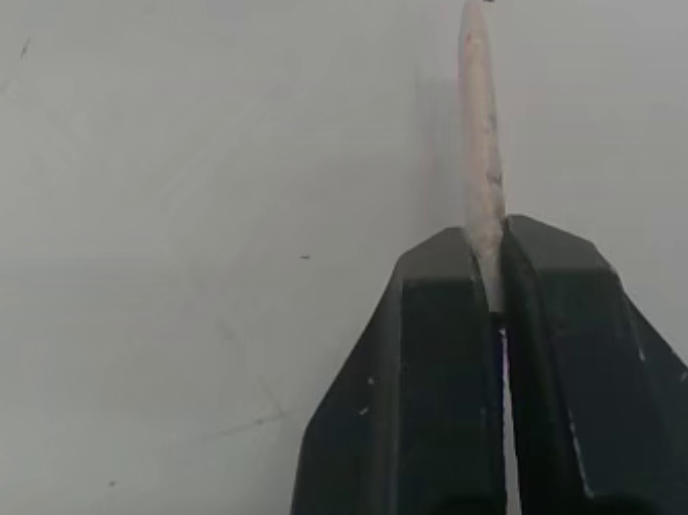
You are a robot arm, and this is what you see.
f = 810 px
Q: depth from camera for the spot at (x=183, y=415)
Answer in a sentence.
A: The range from the camera to the spot at (x=183, y=415) is 112 mm.
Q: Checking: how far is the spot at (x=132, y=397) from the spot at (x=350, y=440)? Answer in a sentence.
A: The direct distance between the spot at (x=132, y=397) and the spot at (x=350, y=440) works out to 55 mm.
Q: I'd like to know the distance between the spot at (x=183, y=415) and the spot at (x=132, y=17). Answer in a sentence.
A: The actual distance between the spot at (x=183, y=415) and the spot at (x=132, y=17) is close to 72 mm.
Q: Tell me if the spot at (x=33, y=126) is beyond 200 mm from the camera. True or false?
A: False.
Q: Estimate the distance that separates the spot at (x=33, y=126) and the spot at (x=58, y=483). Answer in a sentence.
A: The distance from the spot at (x=33, y=126) to the spot at (x=58, y=483) is 57 mm.
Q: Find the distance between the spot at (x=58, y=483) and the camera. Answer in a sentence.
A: The z-distance from the camera to the spot at (x=58, y=483) is 110 mm.
